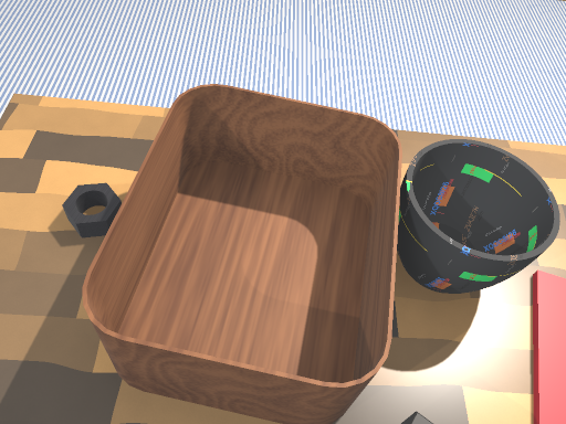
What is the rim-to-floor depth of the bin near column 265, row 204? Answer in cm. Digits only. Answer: 7.3
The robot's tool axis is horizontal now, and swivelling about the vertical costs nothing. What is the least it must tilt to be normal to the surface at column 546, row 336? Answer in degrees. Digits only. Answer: 90
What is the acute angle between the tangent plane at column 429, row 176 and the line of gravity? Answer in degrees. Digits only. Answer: 9
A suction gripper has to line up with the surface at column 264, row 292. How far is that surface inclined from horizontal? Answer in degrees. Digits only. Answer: 0
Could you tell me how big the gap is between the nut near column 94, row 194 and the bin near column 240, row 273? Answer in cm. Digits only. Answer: 2.7
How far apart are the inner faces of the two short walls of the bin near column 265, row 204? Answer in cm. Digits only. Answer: 17.4
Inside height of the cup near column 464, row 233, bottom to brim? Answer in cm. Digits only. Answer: 6.8
